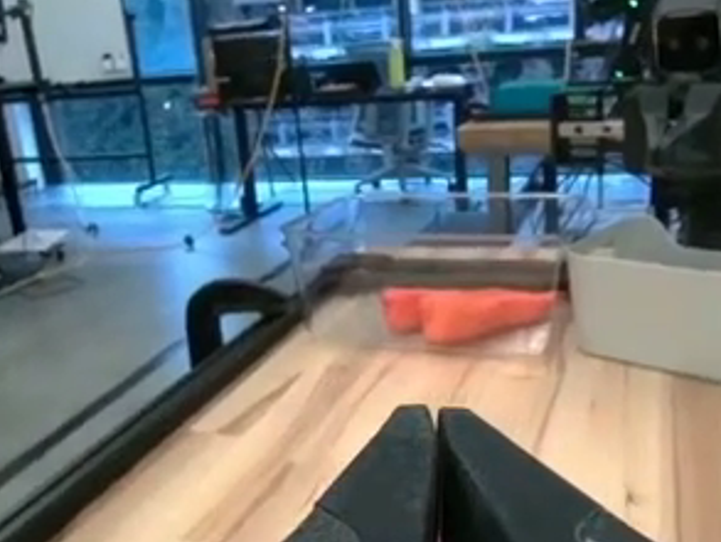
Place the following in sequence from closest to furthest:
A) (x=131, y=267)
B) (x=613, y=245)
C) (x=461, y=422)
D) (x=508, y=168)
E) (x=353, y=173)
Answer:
(x=461, y=422) → (x=613, y=245) → (x=508, y=168) → (x=131, y=267) → (x=353, y=173)

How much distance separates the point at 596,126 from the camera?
0.583 metres

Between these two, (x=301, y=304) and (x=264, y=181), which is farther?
(x=264, y=181)

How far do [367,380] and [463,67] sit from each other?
163.54 inches

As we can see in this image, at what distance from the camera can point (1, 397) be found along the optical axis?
2758 millimetres

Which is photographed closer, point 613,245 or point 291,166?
point 613,245

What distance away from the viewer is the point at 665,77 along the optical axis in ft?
1.827

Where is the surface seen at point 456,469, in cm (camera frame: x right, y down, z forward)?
(1.0, 2.2, 8.6)

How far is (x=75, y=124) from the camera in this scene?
218.46 inches

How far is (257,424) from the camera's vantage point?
1.795ft

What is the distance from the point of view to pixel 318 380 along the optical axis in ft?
2.016

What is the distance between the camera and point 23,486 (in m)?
2.152

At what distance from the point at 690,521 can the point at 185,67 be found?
5145 mm

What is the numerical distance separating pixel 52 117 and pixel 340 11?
228.2 cm

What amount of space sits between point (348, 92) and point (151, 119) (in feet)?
5.245

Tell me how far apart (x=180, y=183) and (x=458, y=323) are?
502.9 cm

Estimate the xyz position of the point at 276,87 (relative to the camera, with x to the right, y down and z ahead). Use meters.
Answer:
(-0.462, -1.008, 4.461)

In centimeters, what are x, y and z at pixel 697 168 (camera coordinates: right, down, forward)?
(21.9, -6.6, 52.1)

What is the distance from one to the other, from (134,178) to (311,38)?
1701 millimetres

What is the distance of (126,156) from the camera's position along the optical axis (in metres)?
5.518

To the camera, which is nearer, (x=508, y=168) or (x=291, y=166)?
(x=508, y=168)

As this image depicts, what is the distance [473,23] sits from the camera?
14.687ft

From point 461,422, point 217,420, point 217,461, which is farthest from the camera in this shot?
point 217,420
